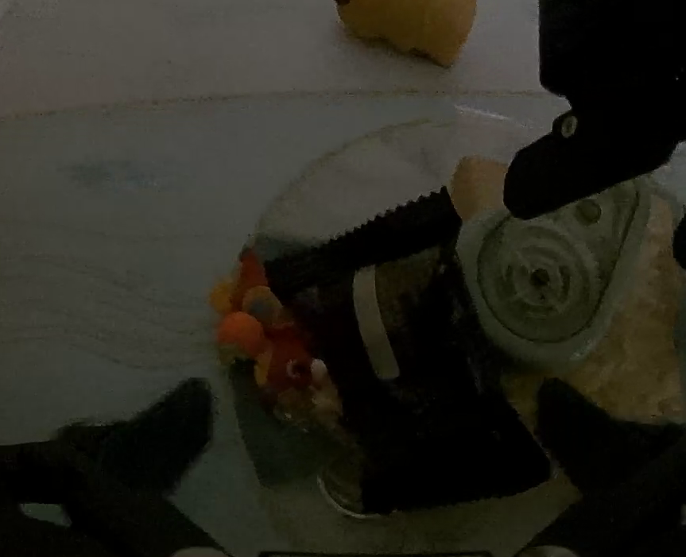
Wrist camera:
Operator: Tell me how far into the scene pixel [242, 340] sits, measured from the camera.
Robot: 180 mm.
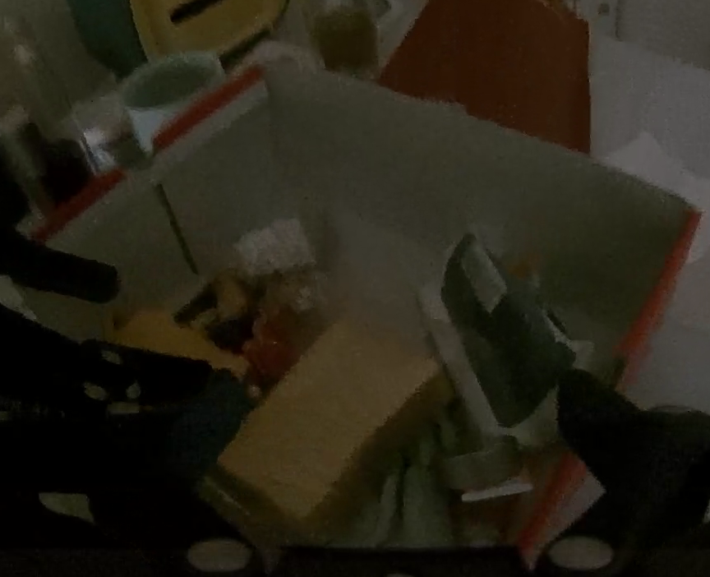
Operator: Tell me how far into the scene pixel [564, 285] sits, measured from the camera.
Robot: 314 mm.
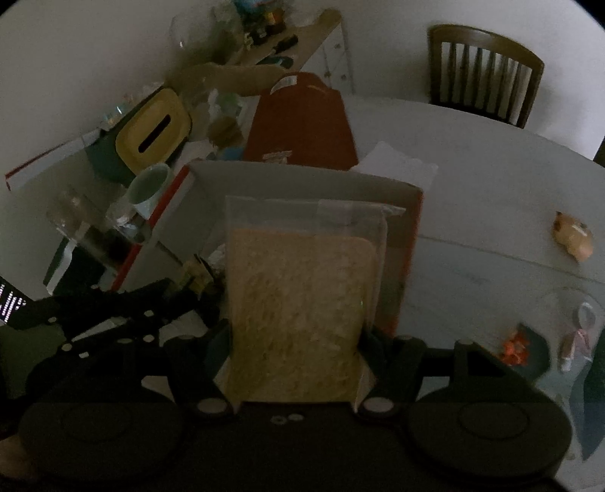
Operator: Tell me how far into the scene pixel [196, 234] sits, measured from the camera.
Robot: 343 mm.
